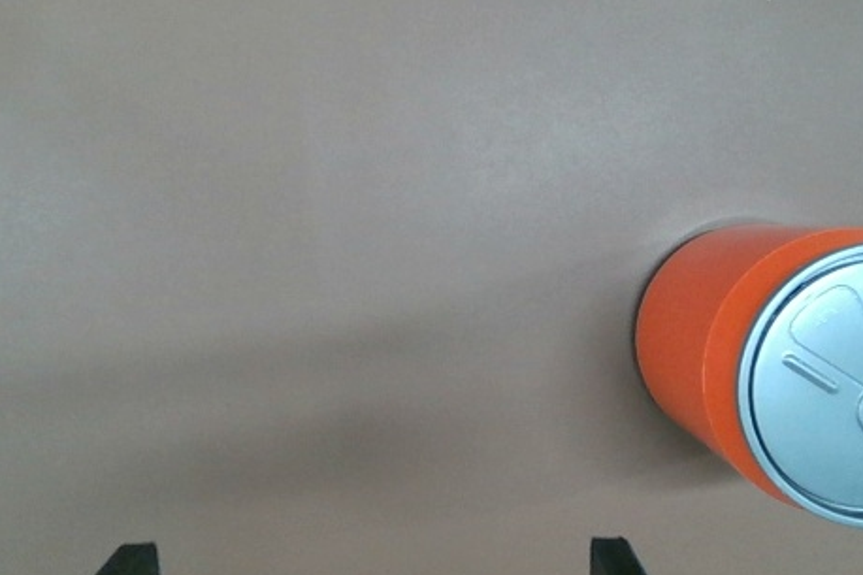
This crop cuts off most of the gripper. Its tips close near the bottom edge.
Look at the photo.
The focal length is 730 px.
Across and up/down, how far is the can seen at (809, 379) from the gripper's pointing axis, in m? Move 0.232 metres to the right and 0.023 metres down.
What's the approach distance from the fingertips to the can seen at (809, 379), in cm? 24.6 centimetres from the fingertips.
